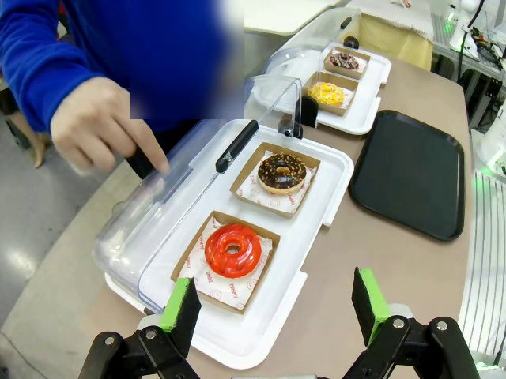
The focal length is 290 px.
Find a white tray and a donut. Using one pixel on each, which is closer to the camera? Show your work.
White tray: at (357, 121), depth ≈ 66.6 cm
Donut: at (229, 264), depth ≈ 43.0 cm
Compare the depths: 43.0 < 66.6
Closer to the camera: donut
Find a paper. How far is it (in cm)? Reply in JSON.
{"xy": [234, 292], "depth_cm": 43.9}
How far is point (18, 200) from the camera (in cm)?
182.5
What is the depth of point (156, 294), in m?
0.439
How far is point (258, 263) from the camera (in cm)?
45.8
